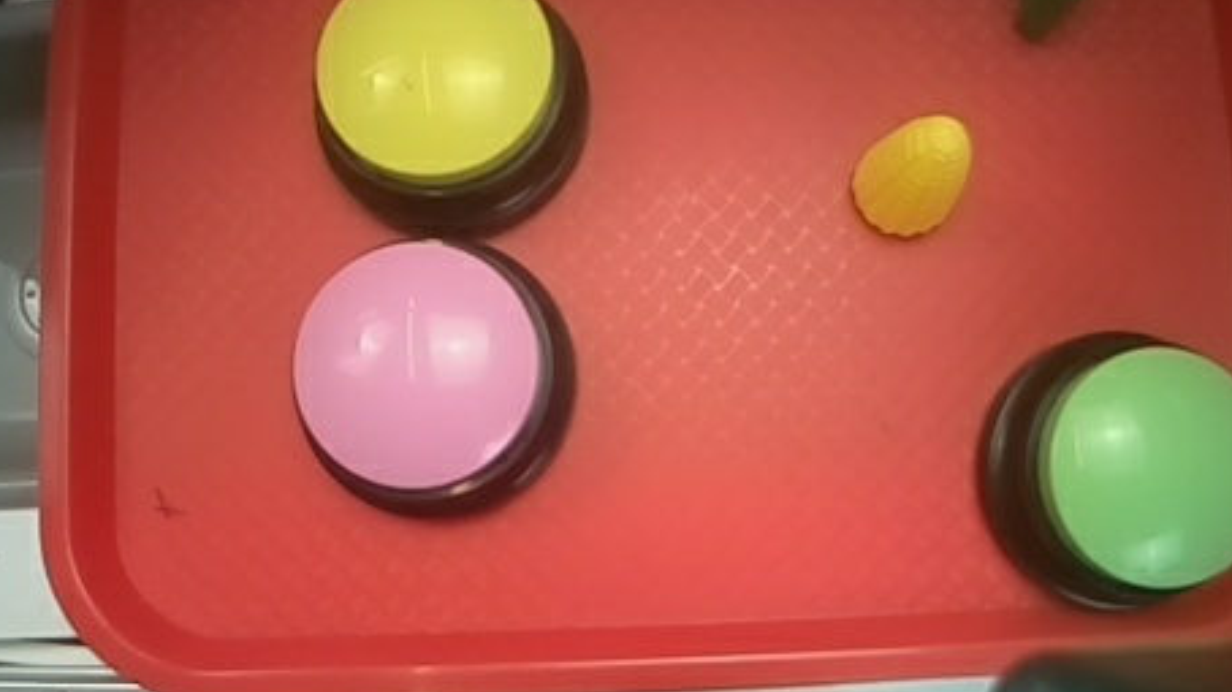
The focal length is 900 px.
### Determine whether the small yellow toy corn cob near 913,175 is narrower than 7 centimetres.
Yes.

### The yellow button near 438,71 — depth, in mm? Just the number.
255

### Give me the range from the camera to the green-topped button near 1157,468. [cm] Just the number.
25.2

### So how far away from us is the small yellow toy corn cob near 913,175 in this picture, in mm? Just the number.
265

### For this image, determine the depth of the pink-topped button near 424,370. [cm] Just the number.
25.2

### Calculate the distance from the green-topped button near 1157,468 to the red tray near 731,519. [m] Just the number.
0.126

